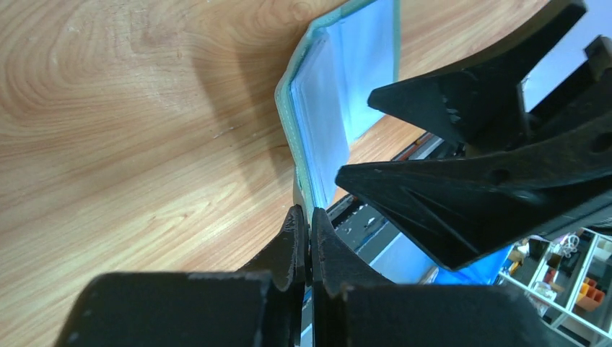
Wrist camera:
Where along the depth axis is pixel (241, 28), counting from the camera? In inches, please. Round it.
6 inches.
What distance is pixel (286, 100) from the camera at? In inches, please. Round it.
5 inches.
Checking: how far is pixel (244, 150) from pixel (378, 257)? In inches, please. Round it.
12 inches.
Which is nearest the camera out of pixel (500, 203) and pixel (244, 150)?
Pixel (500, 203).
camera to pixel (139, 17) distance pls
In inches, please. Round it.
5 inches.
Is pixel (378, 257) set back farther from the camera than pixel (277, 268)?
Yes.
How far are pixel (139, 17) and pixel (277, 268) from each other? In inches, please. Round it.
4 inches.
